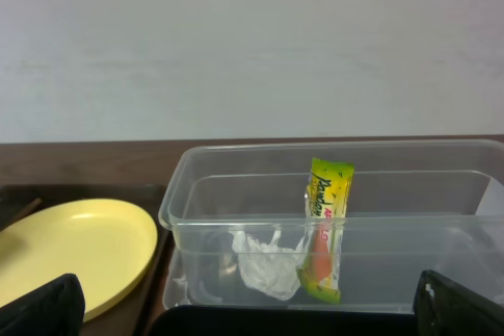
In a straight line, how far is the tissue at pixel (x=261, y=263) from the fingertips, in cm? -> 17.1 centimetres, roughly.
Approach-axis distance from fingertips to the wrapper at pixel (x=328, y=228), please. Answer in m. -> It's 0.131 metres.
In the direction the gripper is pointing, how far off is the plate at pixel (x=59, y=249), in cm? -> That'd be 22.9 centimetres.
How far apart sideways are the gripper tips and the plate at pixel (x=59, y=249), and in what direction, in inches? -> 7.9 inches to the left, roughly.
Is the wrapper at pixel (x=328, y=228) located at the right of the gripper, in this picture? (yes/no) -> Yes
